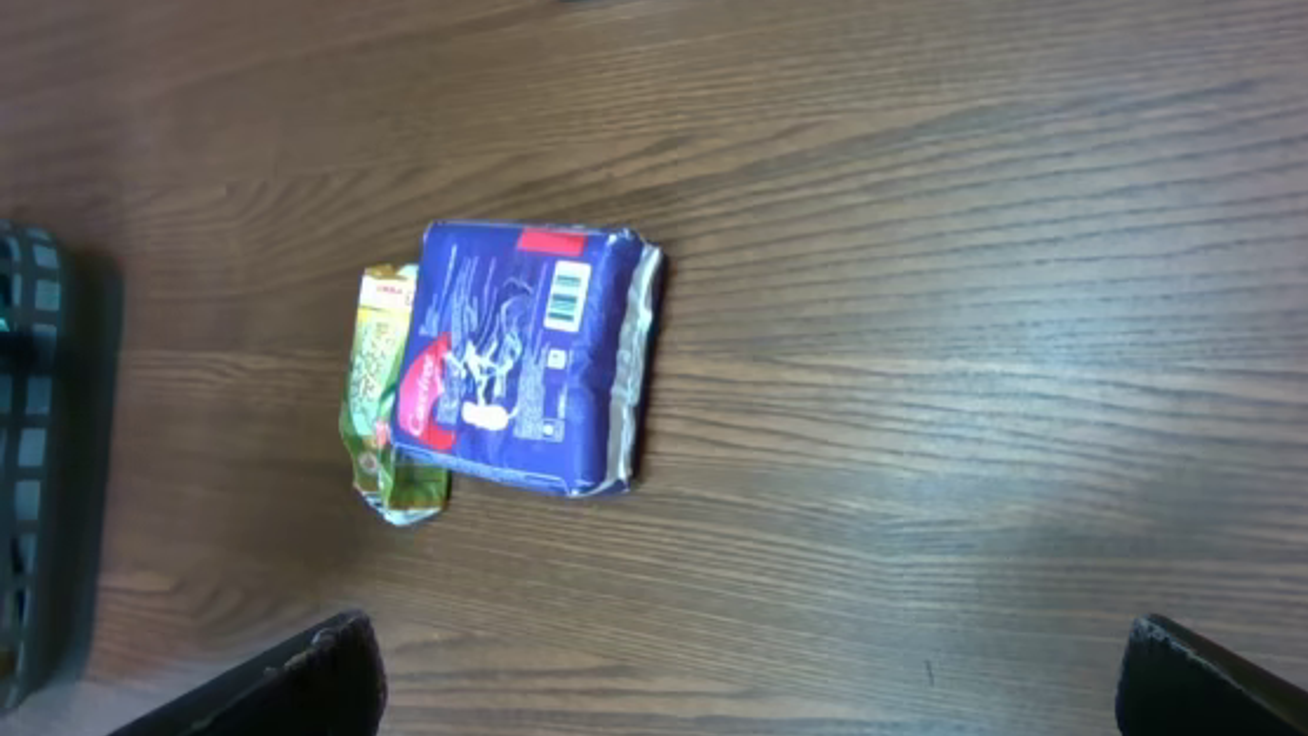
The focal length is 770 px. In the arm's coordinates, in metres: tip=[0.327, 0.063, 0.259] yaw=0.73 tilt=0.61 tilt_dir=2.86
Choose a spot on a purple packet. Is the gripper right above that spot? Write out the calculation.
Purple packet: pixel (525, 356)
Where the gripper would land: (956, 497)
Error right in the picture ≈ -0.194 m
Error up in the picture ≈ 0.066 m
Picture right, in the arm's axes = (cos(yaw), sin(yaw)) = (cos(0.73), sin(0.73)) = (0.745, 0.667)
Picture up, in the arm's axes = (-sin(yaw), cos(yaw)) = (-0.667, 0.745)
Move = error right × picture right + error up × picture up = -0.194 × (0.745, 0.667) + 0.066 × (-0.667, 0.745) = (-0.189, -0.080) m
Goal = tip + move = (0.327, 0.063) + (-0.189, -0.080) = (0.138, -0.017) m
Distance to move = √((-0.189)² + (-0.080)²) = 0.205 m
Lined up (within 0.02 m)? 0.205 ≥ 0.02, so no
